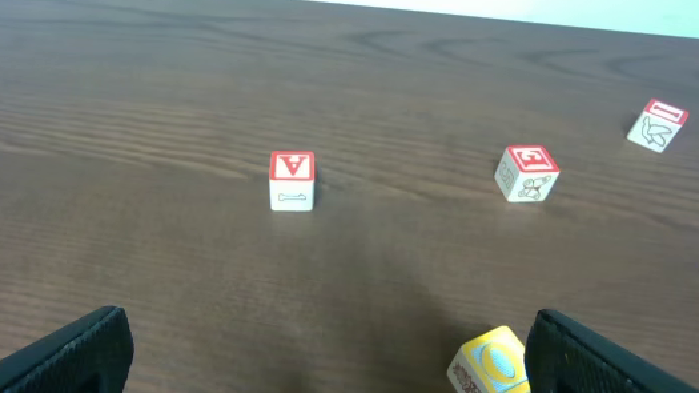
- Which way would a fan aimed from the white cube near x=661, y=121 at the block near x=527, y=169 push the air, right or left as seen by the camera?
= left
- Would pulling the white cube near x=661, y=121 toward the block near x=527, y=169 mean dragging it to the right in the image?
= no
